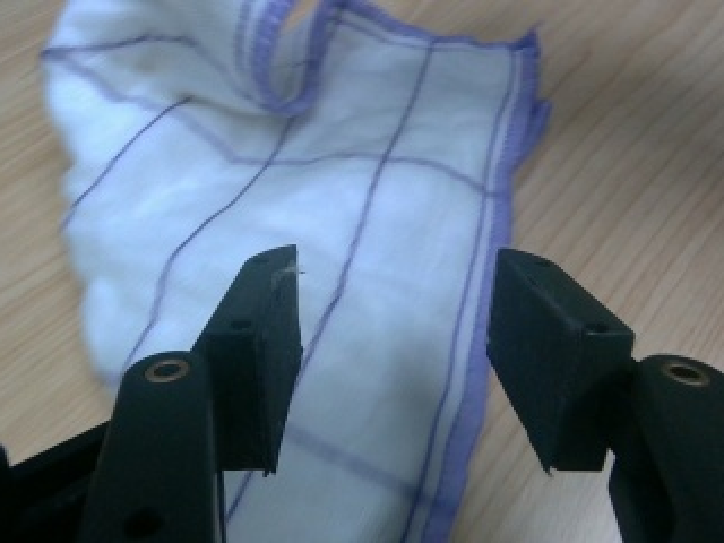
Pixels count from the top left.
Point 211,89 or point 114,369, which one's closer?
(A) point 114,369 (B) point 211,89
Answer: A
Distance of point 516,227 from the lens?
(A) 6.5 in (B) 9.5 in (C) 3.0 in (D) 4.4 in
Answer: A
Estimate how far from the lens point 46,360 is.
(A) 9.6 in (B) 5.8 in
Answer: B
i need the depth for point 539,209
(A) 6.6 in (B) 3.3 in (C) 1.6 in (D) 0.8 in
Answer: A
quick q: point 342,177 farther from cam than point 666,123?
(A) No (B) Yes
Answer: A
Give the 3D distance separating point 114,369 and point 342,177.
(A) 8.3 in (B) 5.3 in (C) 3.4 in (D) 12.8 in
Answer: C
